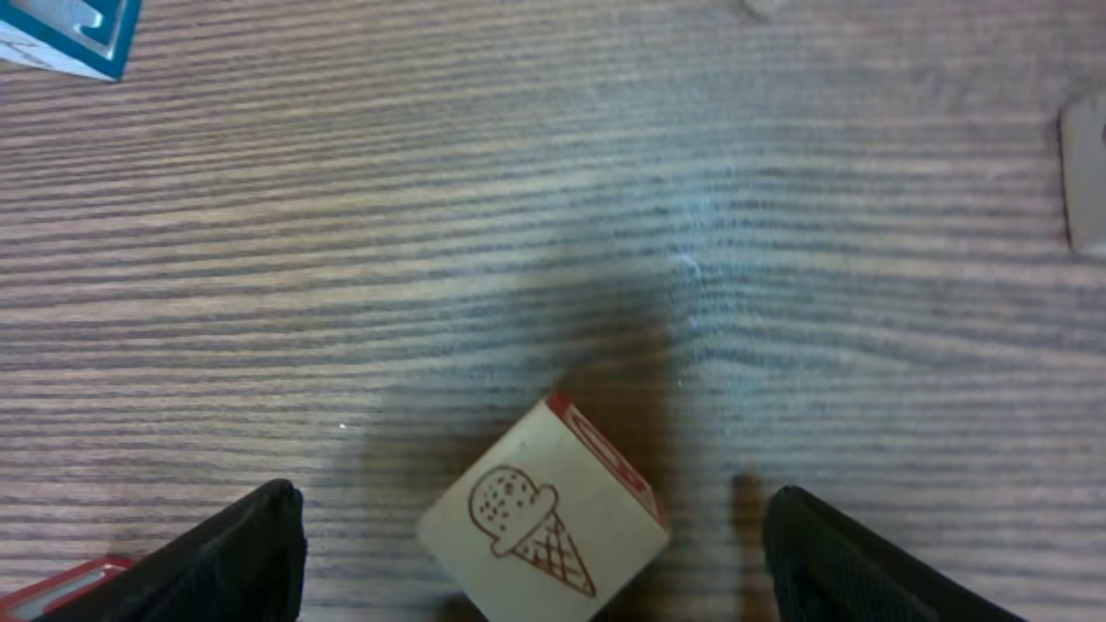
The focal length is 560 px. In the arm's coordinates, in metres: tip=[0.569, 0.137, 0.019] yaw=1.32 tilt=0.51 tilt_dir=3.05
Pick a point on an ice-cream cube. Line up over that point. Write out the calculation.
Ice-cream cube: at (545, 517)
Going straight down, the gripper lands at: (546, 514)
Error right in the picture ≈ 0.001 m
Error up in the picture ≈ 0.001 m
Picture right, in the arm's axes = (cos(yaw), sin(yaw)) = (cos(1.32), sin(1.32)) = (0.248, 0.969)
Picture up, in the arm's axes = (-sin(yaw), cos(yaw)) = (-0.969, 0.248)
Move = error right * picture right + error up * picture up = 0.001 * (0.248, 0.969) + 0.001 * (-0.969, 0.248) = (-0.001, 0.001) m
Target = tip + move = (0.569, 0.137) + (-0.001, 0.001) = (0.568, 0.138) m
Distance to move = sqrt((-0.001)^2 + 0.001^2) = 0.001 m
Already lined up (within 0.02 m)? 0.001 < 0.02, so yes
